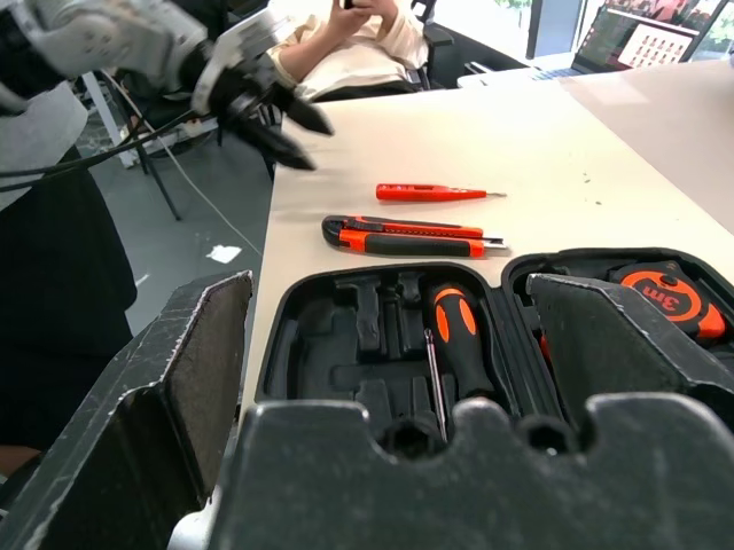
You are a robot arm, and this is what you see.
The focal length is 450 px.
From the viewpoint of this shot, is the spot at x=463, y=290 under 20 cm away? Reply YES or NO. NO
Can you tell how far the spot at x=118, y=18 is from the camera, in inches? 12.6 in
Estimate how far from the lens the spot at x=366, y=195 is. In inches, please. 17.8 in
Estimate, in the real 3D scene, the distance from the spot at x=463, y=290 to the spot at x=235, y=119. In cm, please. 24.5 cm
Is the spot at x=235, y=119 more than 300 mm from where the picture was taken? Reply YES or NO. YES
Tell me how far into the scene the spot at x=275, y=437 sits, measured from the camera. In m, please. 0.048 m
